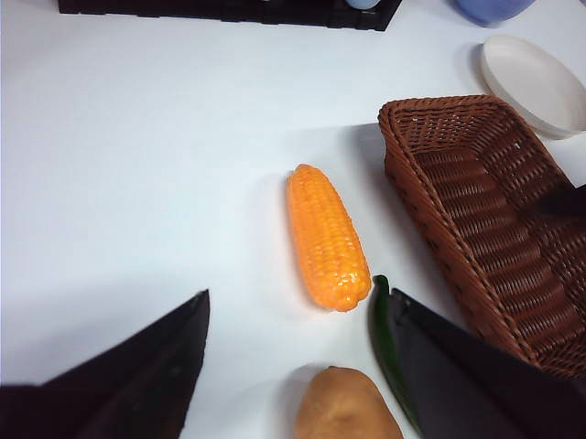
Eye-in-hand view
* **camera depth of the potato at (349, 407):** 24 cm.
* **camera depth of the basket at (486, 239):** 41 cm.
* **camera depth of the corn at (325, 239):** 32 cm.
* **camera depth of the white dish at (537, 81):** 66 cm.
* **the corn at (325, 239) - width:** 5 cm.
